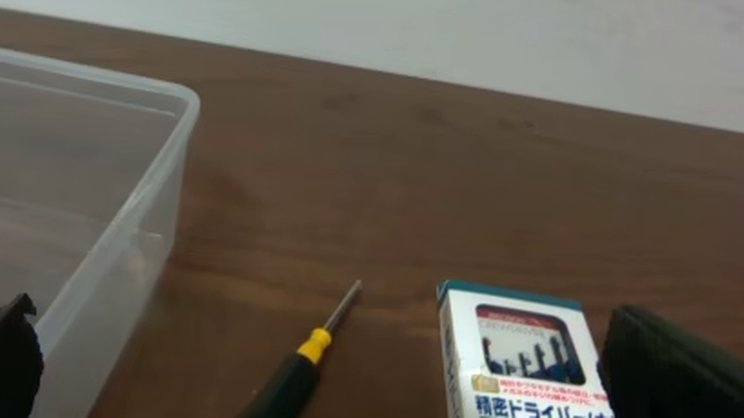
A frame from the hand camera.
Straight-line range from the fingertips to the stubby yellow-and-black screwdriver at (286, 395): 19.3 centimeters.
